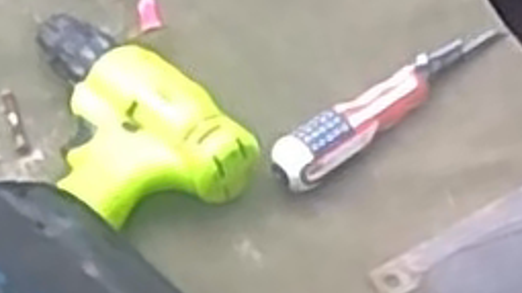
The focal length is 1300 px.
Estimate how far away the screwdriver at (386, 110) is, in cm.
81.2
